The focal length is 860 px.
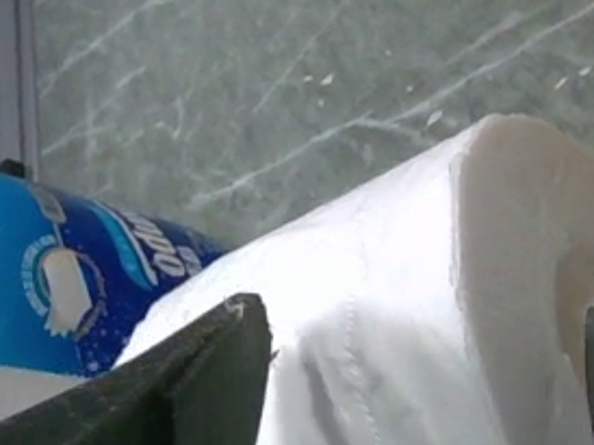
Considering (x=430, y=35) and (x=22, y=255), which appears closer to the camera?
(x=22, y=255)

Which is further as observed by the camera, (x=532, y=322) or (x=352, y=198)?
(x=352, y=198)

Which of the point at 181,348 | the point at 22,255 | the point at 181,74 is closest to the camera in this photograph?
the point at 181,348

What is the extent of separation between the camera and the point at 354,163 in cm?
32.5

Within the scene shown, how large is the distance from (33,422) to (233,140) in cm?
30.3

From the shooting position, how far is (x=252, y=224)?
36.2 cm

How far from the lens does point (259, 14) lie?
407mm

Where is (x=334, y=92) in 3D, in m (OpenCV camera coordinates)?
(0.016, -0.053, 0.347)

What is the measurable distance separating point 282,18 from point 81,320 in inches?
6.81

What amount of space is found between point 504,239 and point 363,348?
1.24 inches

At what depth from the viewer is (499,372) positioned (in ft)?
0.445

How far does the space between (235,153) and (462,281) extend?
0.257 meters

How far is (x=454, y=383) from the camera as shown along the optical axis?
13.6 centimetres

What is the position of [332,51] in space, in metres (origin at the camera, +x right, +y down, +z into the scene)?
(0.015, -0.071, 0.356)

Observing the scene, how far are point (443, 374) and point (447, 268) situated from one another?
0.017m

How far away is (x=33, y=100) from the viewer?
0.577 metres

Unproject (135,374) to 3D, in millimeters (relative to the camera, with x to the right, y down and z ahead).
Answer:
(-19, 18, 107)

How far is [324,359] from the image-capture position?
0.155m

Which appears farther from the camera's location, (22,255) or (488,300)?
(22,255)

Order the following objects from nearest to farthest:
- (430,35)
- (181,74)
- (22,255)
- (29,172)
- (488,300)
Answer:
(488,300)
(22,255)
(430,35)
(181,74)
(29,172)

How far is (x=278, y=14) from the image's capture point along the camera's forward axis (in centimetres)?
39.5

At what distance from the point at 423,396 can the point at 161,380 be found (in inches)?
2.10

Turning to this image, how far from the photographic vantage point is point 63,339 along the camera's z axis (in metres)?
0.282
